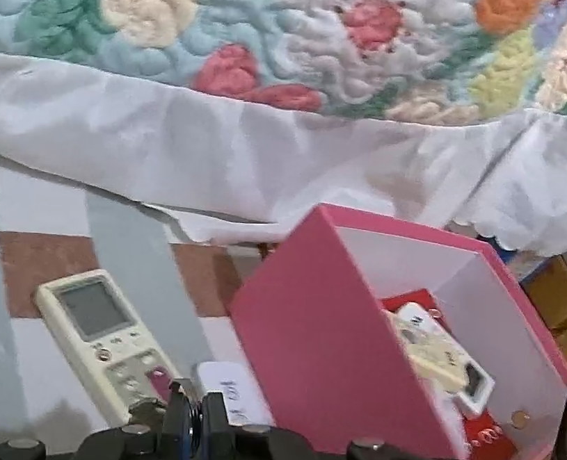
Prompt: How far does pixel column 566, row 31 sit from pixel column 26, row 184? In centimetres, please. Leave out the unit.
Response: 64.0

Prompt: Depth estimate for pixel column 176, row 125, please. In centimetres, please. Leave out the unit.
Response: 35.7

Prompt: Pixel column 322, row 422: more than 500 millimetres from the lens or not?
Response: no

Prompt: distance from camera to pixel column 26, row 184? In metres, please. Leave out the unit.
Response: 0.329

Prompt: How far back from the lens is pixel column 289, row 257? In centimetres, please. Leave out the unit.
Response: 33.2

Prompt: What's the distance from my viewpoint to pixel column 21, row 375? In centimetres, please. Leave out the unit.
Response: 24.2

